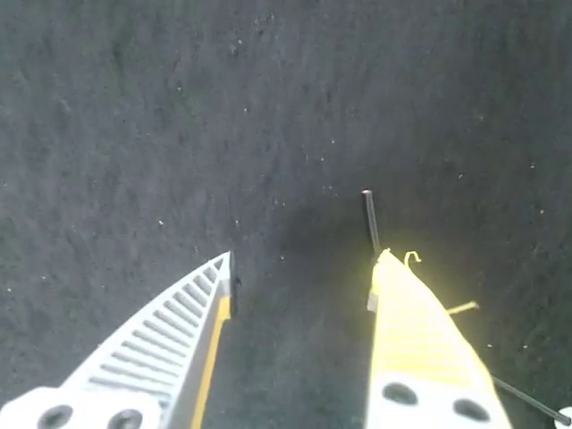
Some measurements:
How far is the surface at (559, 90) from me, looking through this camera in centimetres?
14.4cm.

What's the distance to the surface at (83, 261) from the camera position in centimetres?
15.1cm.

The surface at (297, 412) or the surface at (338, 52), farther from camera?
The surface at (297, 412).

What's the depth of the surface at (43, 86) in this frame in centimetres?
13.9cm.

